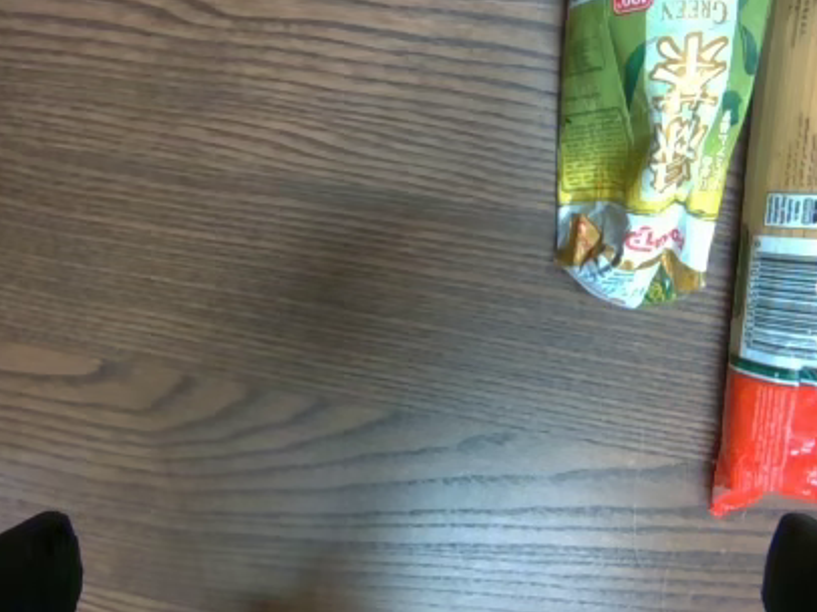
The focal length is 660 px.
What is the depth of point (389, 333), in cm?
27.4
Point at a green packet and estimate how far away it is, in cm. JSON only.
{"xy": [671, 13], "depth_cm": 18.6}
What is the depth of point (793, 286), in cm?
21.5
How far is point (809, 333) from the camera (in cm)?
21.5
